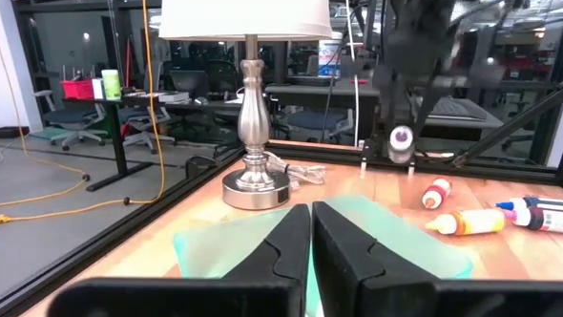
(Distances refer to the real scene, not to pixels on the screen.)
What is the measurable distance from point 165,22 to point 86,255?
355mm

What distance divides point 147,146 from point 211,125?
0.72 meters

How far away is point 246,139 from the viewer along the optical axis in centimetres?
53.0

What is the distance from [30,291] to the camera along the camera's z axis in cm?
31.2

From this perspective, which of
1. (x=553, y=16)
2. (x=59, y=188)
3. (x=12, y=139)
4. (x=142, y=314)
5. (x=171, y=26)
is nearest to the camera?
(x=142, y=314)

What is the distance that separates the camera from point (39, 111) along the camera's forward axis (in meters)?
3.46

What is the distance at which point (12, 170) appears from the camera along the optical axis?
2590 mm

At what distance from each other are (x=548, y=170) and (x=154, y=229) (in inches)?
31.10

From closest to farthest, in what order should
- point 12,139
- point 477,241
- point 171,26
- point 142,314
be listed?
point 142,314 < point 477,241 < point 171,26 < point 12,139

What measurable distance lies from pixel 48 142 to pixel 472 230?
4.03 meters

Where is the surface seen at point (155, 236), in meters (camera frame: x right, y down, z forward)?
(-0.181, 0.111, 0.440)

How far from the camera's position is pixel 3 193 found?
2165 mm

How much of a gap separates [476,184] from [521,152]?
248.1cm

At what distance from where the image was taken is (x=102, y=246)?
395mm

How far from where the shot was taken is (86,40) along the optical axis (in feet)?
10.64

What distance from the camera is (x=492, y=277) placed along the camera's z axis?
1.164 ft

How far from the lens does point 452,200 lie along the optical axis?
556 millimetres

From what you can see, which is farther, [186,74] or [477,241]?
[186,74]

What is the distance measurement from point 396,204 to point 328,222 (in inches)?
19.52

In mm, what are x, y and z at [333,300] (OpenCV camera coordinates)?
(13, 35, 76)

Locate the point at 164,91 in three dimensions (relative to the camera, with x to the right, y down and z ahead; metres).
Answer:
(-0.941, -0.541, 2.494)

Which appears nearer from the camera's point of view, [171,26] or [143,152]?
[171,26]

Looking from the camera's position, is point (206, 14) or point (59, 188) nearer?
point (206, 14)
